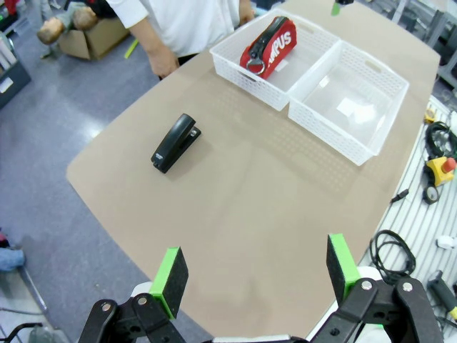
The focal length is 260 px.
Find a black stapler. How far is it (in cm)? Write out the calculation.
Position in the image: (183, 133)
Endpoints: (155, 166), (194, 120)
Size in pixels = √((194 − 155)² + (166 − 120)²) = 60 px
Actual size ≈ 11.7 cm
Depth = focal length × actual size ÷ size in pixels = 260 × 11.7 ÷ 60 = 50.7 cm
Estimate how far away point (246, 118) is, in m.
0.561
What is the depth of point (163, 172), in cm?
50.8
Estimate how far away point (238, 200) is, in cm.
48.5
